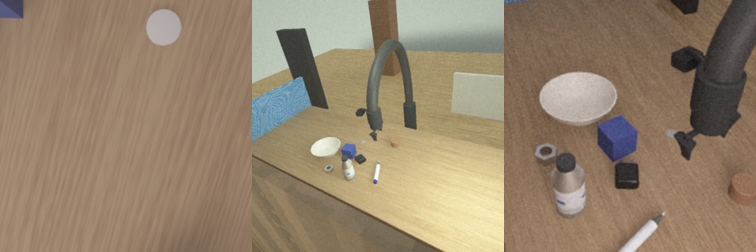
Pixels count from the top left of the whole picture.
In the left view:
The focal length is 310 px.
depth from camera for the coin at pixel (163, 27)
20.3cm.

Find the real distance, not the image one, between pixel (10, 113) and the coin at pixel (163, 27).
11.7cm.

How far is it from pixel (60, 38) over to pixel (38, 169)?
9.0cm.

